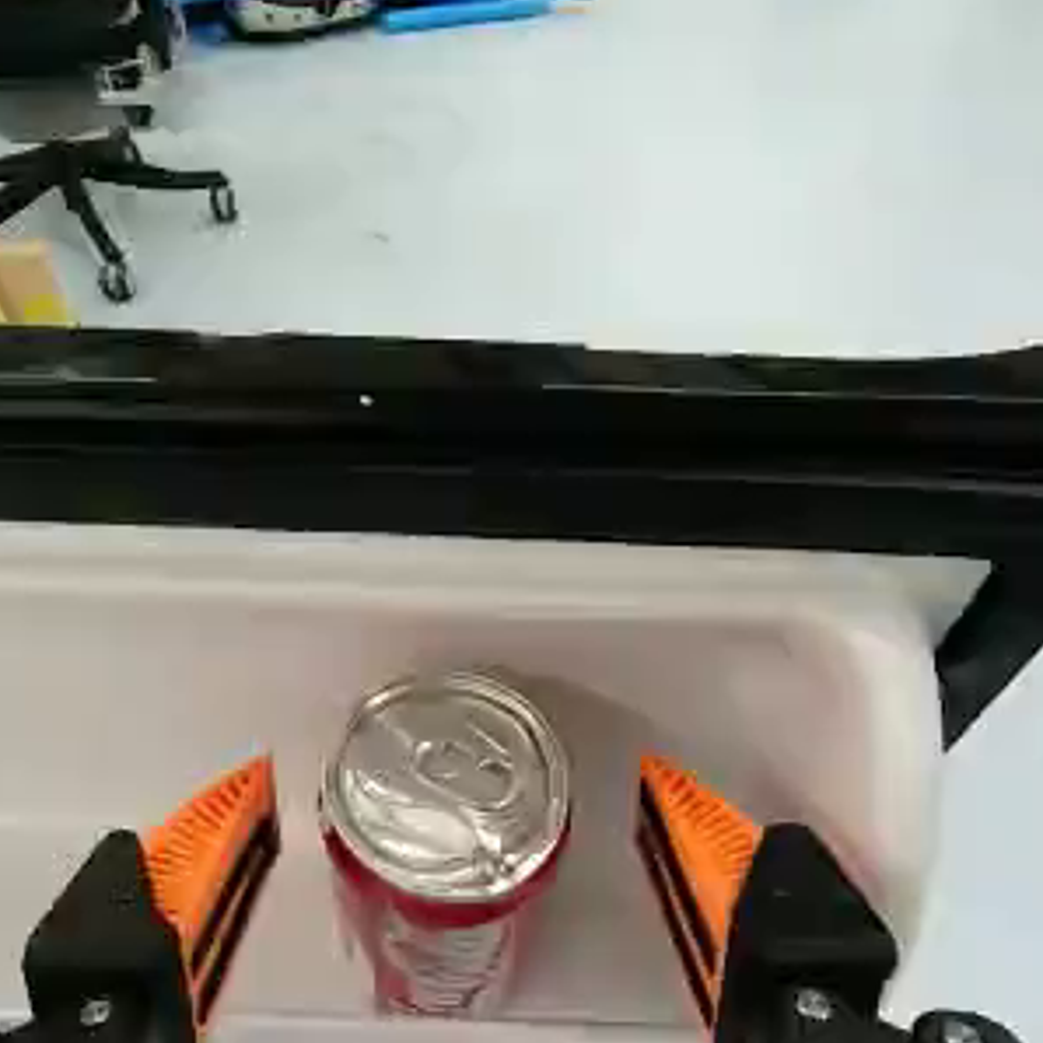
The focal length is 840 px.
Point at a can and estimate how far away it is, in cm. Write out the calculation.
Position in the image: (453, 775)
Edges: (327, 843), (561, 843)
Size in pixels = 561 - 327 = 234 px
Real size ~ 4.8 cm
Depth = focal length * real size / size in pixels = 840 * 4.8 / 234 = 17.2 cm
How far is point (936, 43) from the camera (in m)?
2.778
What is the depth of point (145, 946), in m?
0.128
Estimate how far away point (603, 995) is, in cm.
22.7
